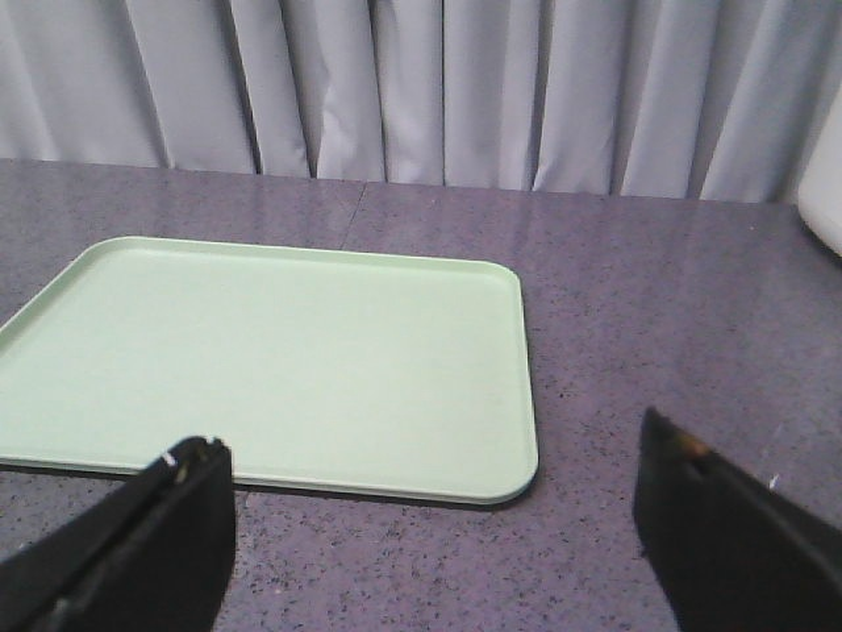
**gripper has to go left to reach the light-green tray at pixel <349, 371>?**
Yes.

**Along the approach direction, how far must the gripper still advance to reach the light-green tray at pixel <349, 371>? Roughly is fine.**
Around 31 centimeters.

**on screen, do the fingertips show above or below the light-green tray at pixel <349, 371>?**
Below.

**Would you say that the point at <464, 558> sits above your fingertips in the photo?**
No.

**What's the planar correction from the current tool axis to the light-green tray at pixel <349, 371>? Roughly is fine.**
Left 5 centimeters; down 13 centimeters.

